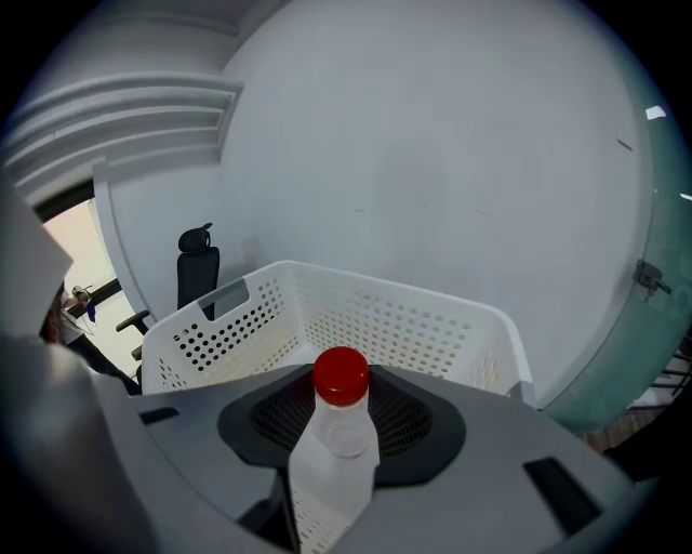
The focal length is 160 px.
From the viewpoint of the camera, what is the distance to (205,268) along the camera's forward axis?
0.729 meters

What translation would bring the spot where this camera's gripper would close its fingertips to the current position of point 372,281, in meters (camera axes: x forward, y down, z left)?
(0.100, -0.054, -0.044)

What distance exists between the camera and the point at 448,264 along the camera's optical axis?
1.737ft

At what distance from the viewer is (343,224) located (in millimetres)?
684

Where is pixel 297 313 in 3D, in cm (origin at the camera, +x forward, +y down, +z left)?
(32.5, 6.3, 9.4)

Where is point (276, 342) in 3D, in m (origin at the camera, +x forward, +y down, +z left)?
(0.298, 0.118, 0.133)

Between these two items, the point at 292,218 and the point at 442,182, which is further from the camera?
the point at 292,218

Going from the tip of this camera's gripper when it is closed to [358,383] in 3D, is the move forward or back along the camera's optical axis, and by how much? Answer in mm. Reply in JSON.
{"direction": "back", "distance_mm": 26}

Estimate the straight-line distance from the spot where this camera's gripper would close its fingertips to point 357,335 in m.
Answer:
0.161

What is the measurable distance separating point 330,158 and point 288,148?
264 mm

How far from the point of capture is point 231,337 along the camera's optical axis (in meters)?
0.227

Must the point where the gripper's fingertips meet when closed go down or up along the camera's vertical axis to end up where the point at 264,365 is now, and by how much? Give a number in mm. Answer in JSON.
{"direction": "down", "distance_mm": 108}

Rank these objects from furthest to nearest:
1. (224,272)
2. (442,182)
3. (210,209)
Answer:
(224,272) > (210,209) > (442,182)

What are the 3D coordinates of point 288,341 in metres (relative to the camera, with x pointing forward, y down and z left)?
(0.322, 0.123, 0.116)

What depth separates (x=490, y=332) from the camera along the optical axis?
0.444 ft

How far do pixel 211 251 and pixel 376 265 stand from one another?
83.8cm

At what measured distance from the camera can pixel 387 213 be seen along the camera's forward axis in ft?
1.862

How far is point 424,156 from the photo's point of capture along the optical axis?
1.364ft

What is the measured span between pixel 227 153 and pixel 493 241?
64.35 inches

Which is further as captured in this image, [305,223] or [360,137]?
[305,223]

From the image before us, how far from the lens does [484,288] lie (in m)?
0.486

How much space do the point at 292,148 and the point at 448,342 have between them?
919 mm

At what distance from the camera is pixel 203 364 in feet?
0.612

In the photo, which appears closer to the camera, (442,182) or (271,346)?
(271,346)

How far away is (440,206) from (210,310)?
117.4 centimetres

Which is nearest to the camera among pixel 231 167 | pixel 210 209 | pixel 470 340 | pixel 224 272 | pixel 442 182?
pixel 470 340

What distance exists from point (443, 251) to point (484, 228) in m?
0.158
